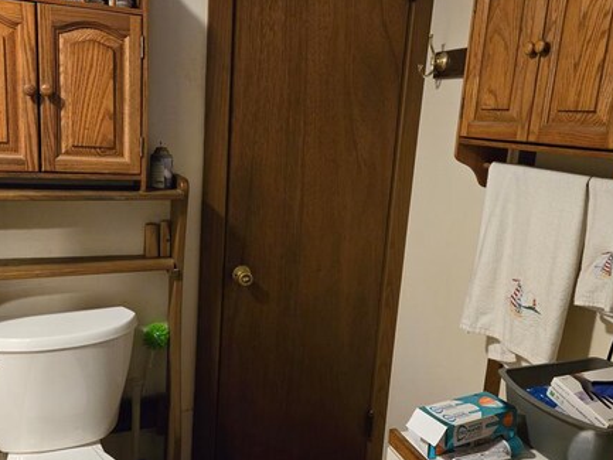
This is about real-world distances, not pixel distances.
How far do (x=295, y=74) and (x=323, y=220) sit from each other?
1.71 feet

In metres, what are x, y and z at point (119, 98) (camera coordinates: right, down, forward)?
(-0.50, -0.35, 1.55)

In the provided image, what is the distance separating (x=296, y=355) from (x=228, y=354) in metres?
0.27

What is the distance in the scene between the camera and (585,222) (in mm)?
1262

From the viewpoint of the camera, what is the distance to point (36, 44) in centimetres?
144

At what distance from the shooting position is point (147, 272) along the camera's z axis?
189 centimetres

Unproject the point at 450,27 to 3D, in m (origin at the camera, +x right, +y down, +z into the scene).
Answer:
(0.48, -0.68, 1.93)

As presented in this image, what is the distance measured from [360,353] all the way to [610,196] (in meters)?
1.29

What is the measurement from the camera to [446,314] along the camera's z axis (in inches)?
77.4

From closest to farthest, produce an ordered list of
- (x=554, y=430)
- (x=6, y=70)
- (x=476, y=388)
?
(x=554, y=430) → (x=6, y=70) → (x=476, y=388)

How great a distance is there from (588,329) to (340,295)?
37.0 inches

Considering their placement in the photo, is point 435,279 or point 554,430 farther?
point 435,279

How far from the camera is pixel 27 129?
1479mm

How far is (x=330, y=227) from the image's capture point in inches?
83.2

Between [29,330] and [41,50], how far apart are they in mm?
758

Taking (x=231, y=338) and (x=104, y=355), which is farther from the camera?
(x=231, y=338)

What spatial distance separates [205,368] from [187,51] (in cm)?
107

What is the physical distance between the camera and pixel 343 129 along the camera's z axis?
2.05 metres

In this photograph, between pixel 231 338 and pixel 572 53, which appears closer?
pixel 572 53

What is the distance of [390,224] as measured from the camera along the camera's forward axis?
2186mm

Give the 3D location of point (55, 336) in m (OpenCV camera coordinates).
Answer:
(-0.69, 0.29, 1.60)

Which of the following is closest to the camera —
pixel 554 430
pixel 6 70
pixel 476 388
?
pixel 554 430

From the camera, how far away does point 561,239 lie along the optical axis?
129 cm
